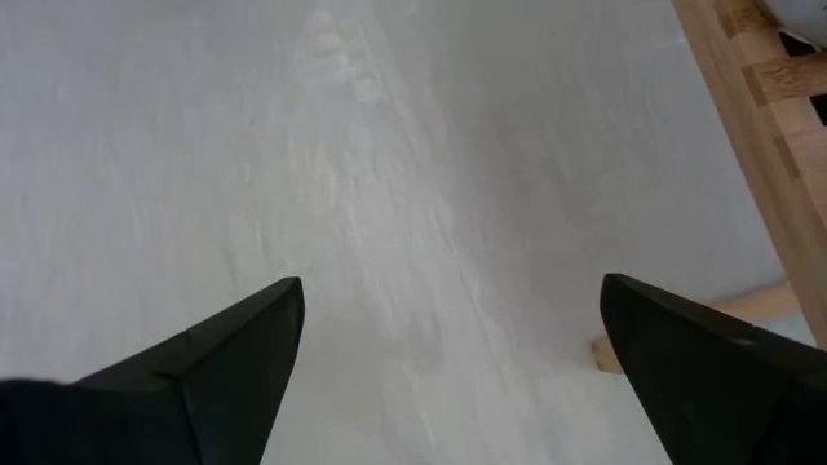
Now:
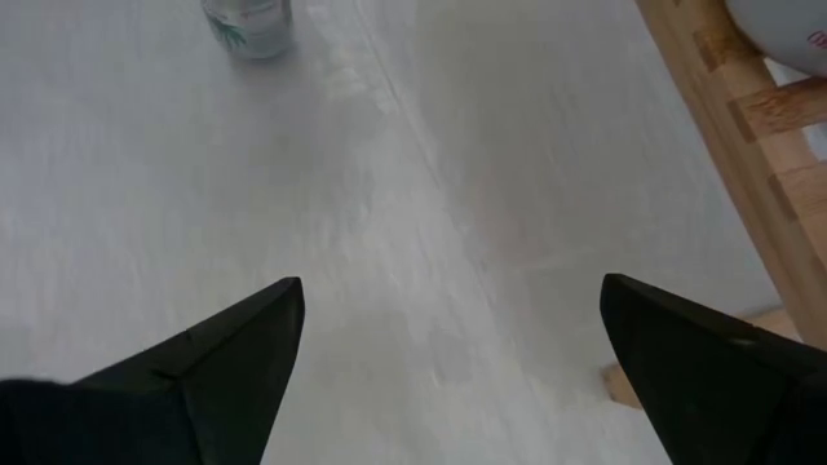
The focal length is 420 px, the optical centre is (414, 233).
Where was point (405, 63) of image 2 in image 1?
[415, 35]
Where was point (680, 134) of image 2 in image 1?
[674, 125]
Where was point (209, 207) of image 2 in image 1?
[213, 161]
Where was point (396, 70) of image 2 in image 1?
[406, 41]
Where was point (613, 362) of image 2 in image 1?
[602, 335]
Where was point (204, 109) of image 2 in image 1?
[212, 63]
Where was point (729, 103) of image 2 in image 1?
[744, 69]
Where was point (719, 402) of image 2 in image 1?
on the gripper
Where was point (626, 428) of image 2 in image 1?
[610, 398]
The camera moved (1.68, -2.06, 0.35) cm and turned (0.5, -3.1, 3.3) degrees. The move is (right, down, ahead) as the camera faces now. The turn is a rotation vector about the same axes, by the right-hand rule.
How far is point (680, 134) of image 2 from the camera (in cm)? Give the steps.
Match in image 1: (674, 125)
Lens distortion: small
Without the rotation = (674, 125) rotated by (-0.5, 3.1, -3.3) degrees = (699, 109)
Parallax in y = 109 - 134 = -25 px
Pixels from centre = 109 - 233 = -124 px
Depth = (focal length · move down - pixels from centre · move ahead) / parallax = (420 · (-2.06) - (-124) · 0.35) / (-25) = (-865.2 - (-43.4)) / (-25) = -821.8 / (-25) = 32.9 cm
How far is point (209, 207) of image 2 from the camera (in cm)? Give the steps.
Match in image 1: (213, 161)
Lens distortion: small
Without the rotation = (213, 161) rotated by (-0.5, 3.1, -3.3) degrees = (237, 177)
Parallax in y = 177 - 207 = -30 px
Pixels from centre = 177 - 233 = -56 px
Depth = (focal length · move down - pixels from centre · move ahead) / parallax = (420 · (-2.06) - (-56) · 0.35) / (-30) = (-865.2 - (-19.6)) / (-30) = -845.6 / (-30) = 28.2 cm
